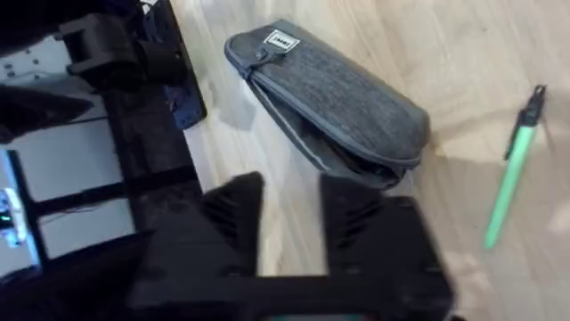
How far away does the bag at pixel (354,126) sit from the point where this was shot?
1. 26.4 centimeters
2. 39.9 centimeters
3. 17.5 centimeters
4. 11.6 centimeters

1

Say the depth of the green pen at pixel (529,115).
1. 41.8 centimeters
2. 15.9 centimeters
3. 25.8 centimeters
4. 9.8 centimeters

3

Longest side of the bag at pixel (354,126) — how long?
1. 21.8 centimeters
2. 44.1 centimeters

1

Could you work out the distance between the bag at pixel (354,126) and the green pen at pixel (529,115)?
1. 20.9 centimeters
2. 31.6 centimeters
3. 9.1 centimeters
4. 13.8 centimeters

4

